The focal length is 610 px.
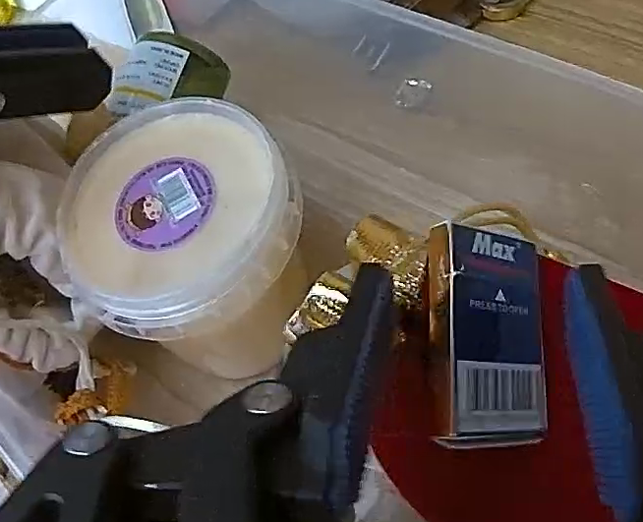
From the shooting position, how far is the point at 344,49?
0.639ft

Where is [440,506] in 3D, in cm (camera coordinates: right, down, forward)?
(2.2, 5.2, 11.7)

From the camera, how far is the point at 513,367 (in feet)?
0.401

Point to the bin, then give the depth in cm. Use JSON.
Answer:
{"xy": [584, 158], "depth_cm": 16.2}

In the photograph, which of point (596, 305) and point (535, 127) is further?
point (535, 127)

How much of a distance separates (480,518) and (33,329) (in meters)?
0.129

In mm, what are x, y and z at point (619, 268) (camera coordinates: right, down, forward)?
(99, 5, 188)

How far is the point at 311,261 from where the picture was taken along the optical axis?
0.711 ft

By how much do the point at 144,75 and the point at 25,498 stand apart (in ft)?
0.560

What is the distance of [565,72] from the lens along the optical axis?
0.468ft

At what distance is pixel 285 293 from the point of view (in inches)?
6.32

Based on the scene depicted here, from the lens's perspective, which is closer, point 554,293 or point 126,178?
point 554,293

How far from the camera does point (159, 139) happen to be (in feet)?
0.551

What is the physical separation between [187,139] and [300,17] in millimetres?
65

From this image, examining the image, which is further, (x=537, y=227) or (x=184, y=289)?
(x=537, y=227)

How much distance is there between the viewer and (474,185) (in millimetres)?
210

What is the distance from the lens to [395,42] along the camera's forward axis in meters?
0.175

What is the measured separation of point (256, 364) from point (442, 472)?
0.077 meters
